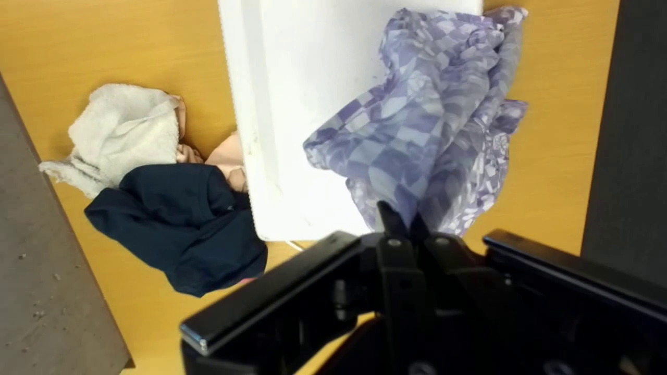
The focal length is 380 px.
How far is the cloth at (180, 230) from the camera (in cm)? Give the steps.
True size ~ 18.2 cm
Endpoints: (153, 267), (223, 176)
Size in pixels = sqrt((223 - 153)**2 + (267 - 176)**2) = 115 px
Depth = focal length * true size / size in pixels = 380 * 18.2 / 115 = 60.1 cm
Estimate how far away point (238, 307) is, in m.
0.093
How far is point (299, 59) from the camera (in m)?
0.395
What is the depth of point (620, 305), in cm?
9.5
